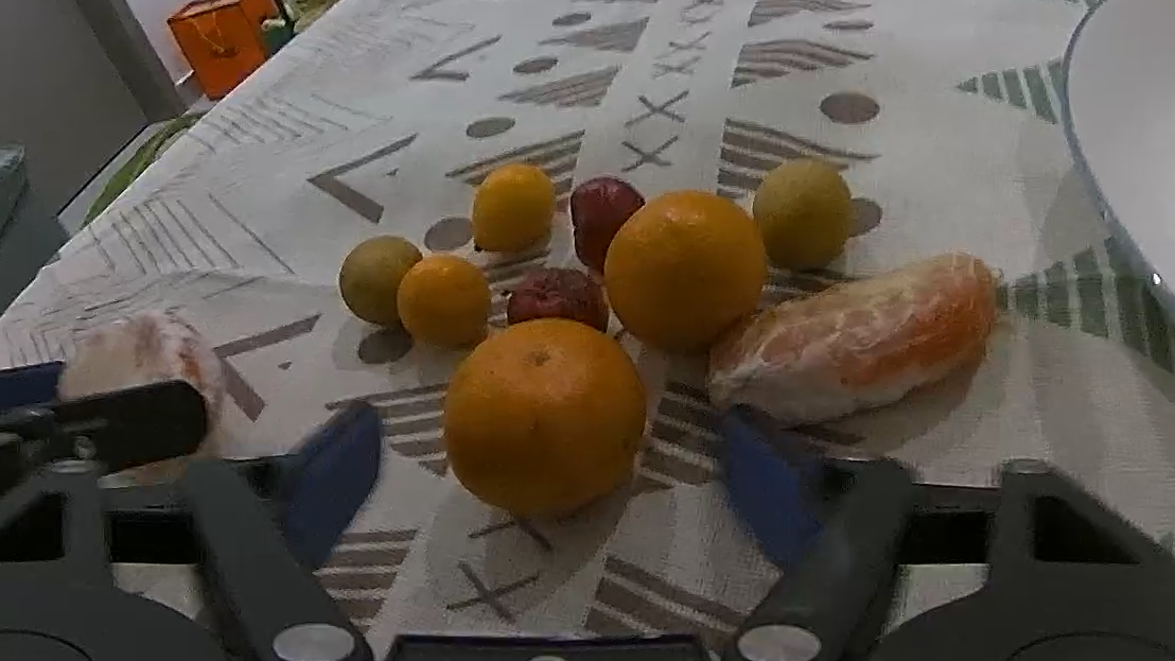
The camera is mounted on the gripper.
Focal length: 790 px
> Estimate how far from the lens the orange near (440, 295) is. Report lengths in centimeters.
20.8 centimeters
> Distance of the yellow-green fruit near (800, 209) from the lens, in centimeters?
18.7 centimeters
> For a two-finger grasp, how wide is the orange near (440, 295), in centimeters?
2.5 centimeters
